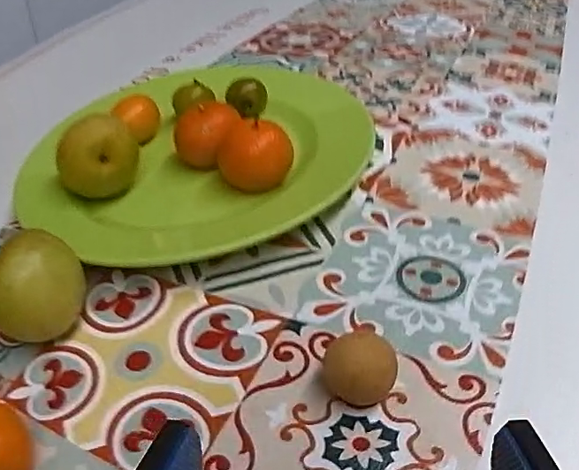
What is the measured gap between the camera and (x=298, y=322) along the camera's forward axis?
23.0 cm

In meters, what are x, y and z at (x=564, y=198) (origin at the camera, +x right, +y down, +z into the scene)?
(0.157, -0.024, 0.287)

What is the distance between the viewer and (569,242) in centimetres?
25.6

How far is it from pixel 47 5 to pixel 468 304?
1240mm

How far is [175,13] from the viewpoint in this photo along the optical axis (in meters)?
0.629

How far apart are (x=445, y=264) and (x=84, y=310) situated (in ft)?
0.566

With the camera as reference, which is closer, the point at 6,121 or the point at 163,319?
the point at 163,319

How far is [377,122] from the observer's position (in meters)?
0.362

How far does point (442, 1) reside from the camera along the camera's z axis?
603 mm

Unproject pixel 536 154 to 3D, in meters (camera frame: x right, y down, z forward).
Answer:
(0.157, -0.055, 0.324)

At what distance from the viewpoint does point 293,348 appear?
0.220 meters

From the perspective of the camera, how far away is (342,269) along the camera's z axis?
25.4 cm

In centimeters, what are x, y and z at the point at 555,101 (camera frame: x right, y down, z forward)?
(20.6, -11.0, 38.5)

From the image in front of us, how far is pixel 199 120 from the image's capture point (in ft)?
1.002

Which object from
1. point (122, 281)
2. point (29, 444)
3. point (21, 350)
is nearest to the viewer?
point (29, 444)

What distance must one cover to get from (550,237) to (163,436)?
22.7cm

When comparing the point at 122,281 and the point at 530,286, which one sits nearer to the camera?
the point at 530,286

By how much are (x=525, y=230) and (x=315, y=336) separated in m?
0.129

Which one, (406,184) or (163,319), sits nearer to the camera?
(163,319)

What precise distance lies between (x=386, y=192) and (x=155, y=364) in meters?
0.156

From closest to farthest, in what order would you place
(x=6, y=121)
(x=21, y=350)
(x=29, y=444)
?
(x=29, y=444) → (x=21, y=350) → (x=6, y=121)

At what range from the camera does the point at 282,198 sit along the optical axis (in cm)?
27.8

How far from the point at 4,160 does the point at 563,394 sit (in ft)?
1.304
